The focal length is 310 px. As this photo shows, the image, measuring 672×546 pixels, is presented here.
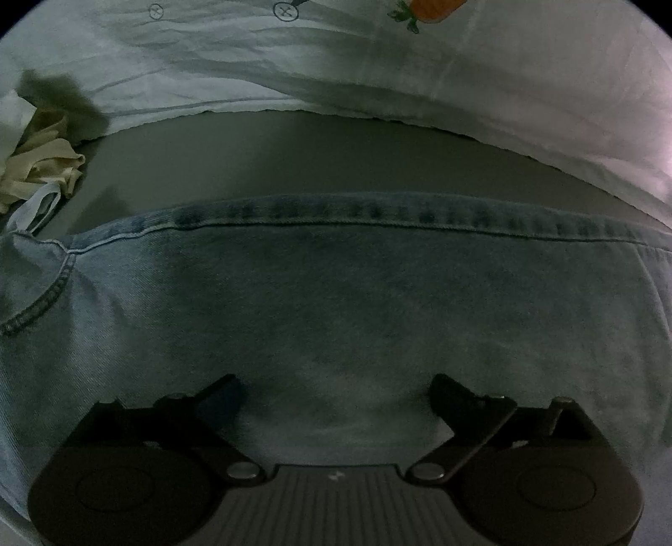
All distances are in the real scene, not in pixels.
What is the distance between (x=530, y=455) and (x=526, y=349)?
12.1cm

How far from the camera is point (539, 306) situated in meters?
0.177

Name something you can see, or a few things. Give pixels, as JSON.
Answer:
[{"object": "crumpled cream cloth", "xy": [41, 164]}]

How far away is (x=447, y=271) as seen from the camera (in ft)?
0.626

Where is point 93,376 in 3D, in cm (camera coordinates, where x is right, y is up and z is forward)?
(-16.4, -4.8, 15.6)

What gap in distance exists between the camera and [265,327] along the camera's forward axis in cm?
17.0

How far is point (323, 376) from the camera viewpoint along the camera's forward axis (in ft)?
0.515

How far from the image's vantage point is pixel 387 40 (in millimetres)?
220

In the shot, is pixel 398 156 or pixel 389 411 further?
pixel 398 156

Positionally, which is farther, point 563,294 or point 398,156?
point 398,156

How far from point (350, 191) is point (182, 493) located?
0.761 feet

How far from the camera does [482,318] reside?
171 mm

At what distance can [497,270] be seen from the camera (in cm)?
19.1

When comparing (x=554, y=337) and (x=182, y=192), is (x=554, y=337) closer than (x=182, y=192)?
Yes

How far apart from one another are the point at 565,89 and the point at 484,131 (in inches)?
4.28

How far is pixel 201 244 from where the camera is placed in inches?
8.08

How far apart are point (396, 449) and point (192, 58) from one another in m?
0.461

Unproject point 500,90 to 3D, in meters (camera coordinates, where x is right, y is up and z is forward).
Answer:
(0.158, 0.211, 0.227)
